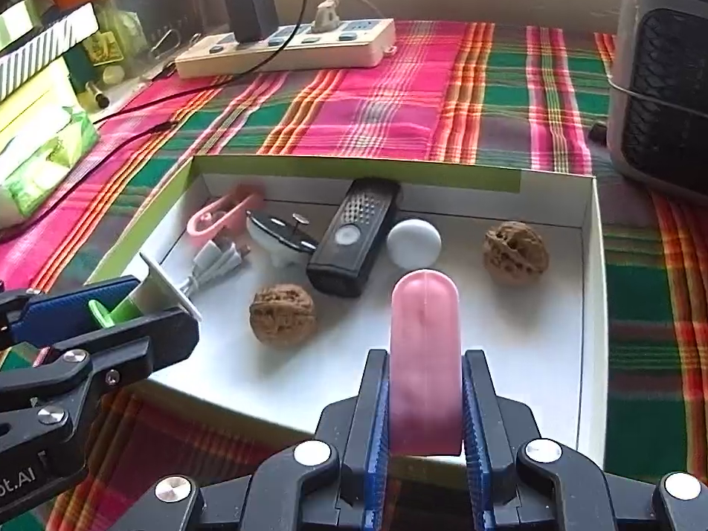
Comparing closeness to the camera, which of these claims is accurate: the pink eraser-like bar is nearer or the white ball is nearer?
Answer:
the pink eraser-like bar is nearer
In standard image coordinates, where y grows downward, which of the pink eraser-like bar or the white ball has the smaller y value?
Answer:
the white ball
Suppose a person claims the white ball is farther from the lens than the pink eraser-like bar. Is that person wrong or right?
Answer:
right
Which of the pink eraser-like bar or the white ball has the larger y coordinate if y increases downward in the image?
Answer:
the pink eraser-like bar
